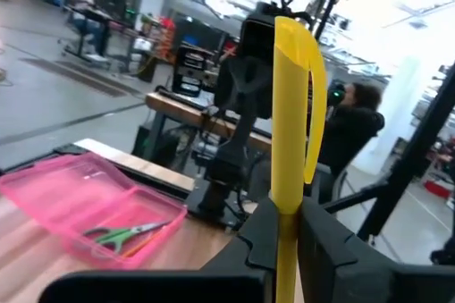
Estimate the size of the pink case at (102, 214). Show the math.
True size ~ 26.0 cm
Endpoints: (24, 169), (158, 247)
Size in the image = sqrt((158 - 24)**2 + (247 - 169)**2) = 155 px
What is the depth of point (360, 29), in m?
4.791
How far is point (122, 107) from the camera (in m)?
3.909
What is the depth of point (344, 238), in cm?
7.3
